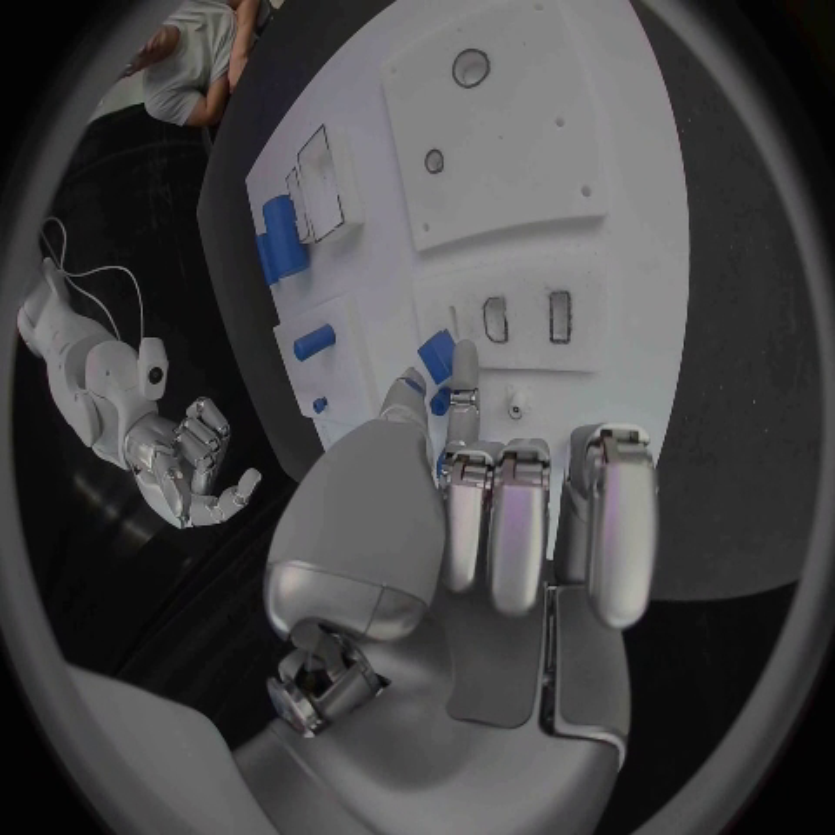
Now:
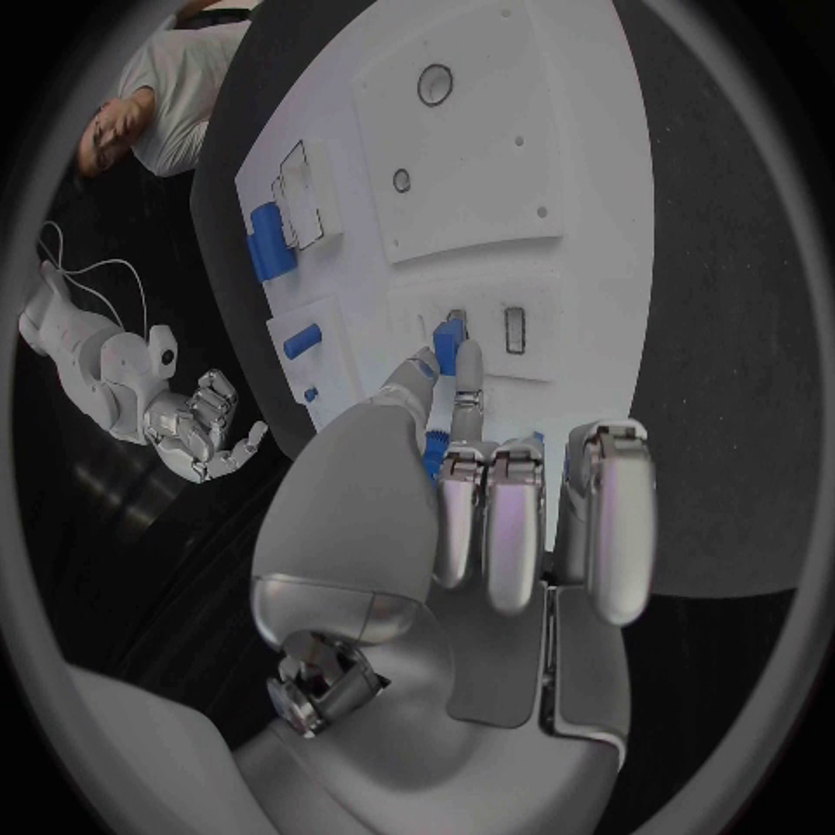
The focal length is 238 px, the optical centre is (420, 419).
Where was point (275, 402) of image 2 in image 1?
[280, 418]
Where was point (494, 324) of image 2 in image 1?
[537, 311]
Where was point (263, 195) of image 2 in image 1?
[276, 189]
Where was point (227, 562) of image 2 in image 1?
[226, 586]
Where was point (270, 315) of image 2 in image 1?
[277, 321]
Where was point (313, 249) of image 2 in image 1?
[330, 242]
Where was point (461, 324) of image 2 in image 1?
[500, 313]
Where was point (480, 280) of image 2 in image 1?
[522, 264]
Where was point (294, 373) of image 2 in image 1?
[303, 383]
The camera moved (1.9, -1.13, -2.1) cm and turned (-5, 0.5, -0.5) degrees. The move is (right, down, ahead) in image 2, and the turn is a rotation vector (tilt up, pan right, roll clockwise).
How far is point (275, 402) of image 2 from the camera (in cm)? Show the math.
In image 1: (280, 418)
Lens distortion: too large to triangulate
Estimated depth ≈ 38.1 cm
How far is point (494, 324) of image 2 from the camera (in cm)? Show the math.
In image 1: (537, 311)
Lens distortion: too large to triangulate
Estimated depth ≈ 13.2 cm
